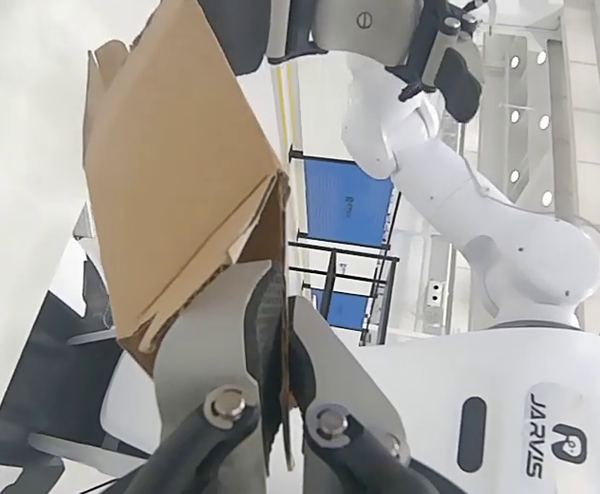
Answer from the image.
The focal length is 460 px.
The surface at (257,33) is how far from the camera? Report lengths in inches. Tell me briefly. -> In camera coordinates, the surface at (257,33) has a depth of 10.1 in.
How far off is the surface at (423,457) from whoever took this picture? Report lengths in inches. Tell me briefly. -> In camera coordinates, the surface at (423,457) has a depth of 16.2 in.
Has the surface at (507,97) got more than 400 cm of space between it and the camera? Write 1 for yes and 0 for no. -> 1
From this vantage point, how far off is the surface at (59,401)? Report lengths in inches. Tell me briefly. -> The distance from the camera to the surface at (59,401) is 31.9 in.
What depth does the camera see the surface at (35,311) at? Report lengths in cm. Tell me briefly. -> The surface at (35,311) sits 44.7 cm from the camera.
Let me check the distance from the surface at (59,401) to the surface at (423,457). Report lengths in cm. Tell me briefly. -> The distance separating the surface at (59,401) and the surface at (423,457) is roughly 70.6 cm.
